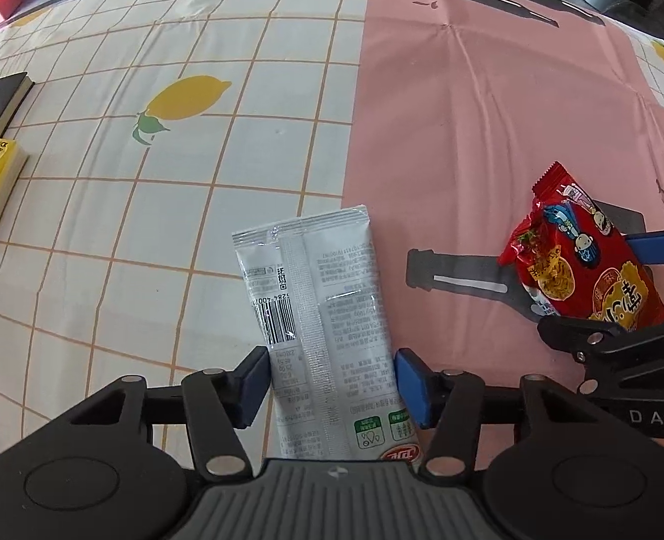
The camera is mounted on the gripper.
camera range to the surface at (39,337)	0.160m
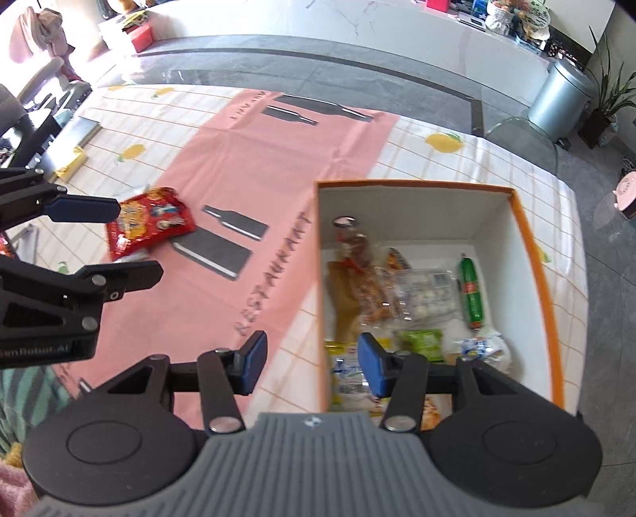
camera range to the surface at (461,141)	0.421m
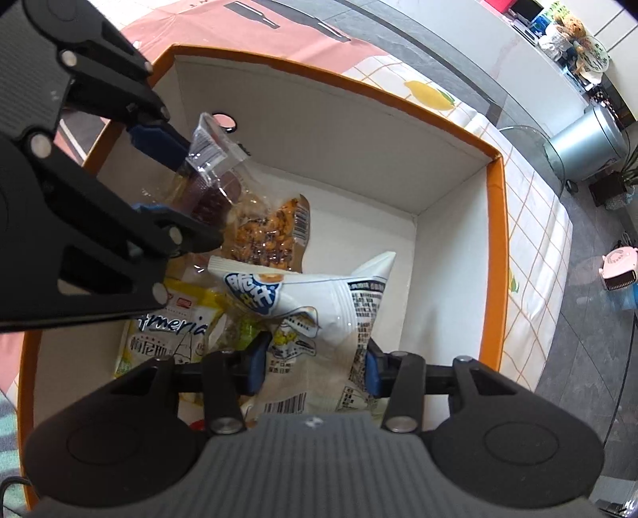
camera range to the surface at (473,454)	0.042m
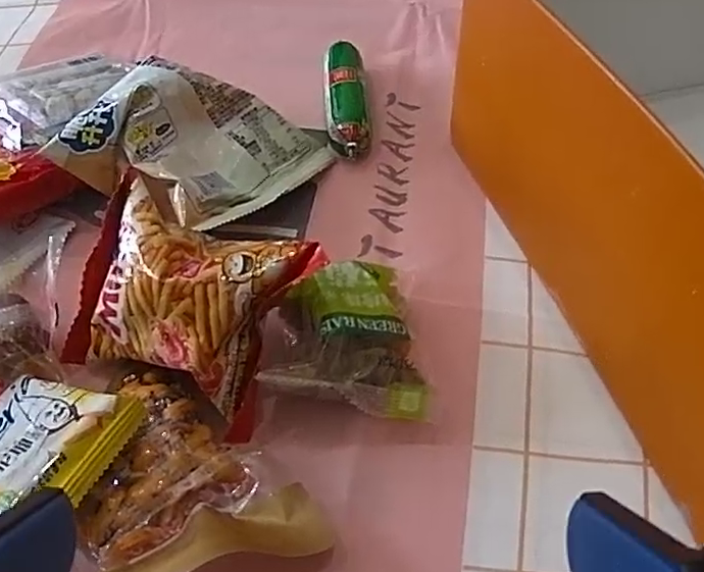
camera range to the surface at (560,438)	0.282m
